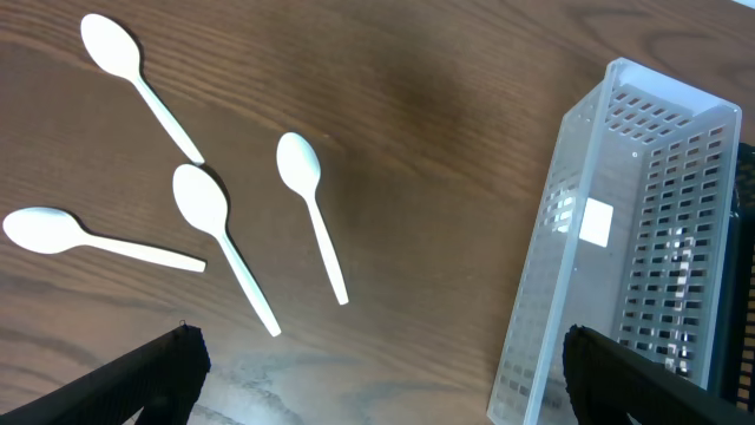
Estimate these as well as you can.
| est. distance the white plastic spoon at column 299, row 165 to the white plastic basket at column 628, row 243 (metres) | 0.343 |
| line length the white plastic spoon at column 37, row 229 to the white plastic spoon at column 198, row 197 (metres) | 0.132 |
